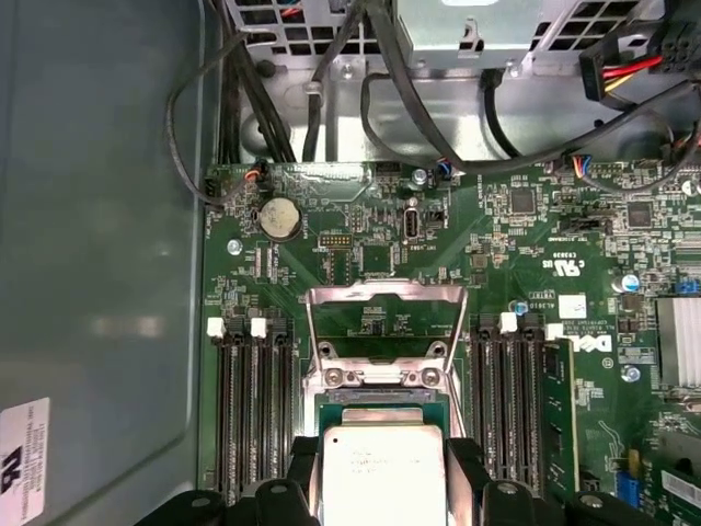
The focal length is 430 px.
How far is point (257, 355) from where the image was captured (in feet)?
0.698

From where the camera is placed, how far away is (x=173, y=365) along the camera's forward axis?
0.193 metres

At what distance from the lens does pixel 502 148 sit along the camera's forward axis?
22.9 cm

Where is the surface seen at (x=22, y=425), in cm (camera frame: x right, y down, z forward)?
(-8.1, 3.9, 10.6)

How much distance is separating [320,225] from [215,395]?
99 mm

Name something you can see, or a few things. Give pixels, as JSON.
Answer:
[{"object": "thin silver-grey cpu cover", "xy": [387, 292]}]

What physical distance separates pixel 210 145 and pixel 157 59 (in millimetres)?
60

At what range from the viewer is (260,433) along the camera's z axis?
21.0cm

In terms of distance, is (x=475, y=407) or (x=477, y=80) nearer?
(x=475, y=407)

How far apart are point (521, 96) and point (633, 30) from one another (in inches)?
2.22

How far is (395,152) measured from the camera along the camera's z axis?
0.773ft

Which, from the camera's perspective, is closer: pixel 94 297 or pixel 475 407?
pixel 94 297

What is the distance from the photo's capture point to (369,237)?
22.0 centimetres

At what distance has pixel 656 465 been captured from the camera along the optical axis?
0.595ft

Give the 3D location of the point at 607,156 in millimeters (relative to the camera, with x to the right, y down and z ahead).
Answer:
(139, -61, 231)

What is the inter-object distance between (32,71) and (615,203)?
240mm

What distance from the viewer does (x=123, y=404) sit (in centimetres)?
15.1

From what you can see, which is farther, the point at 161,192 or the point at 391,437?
the point at 161,192
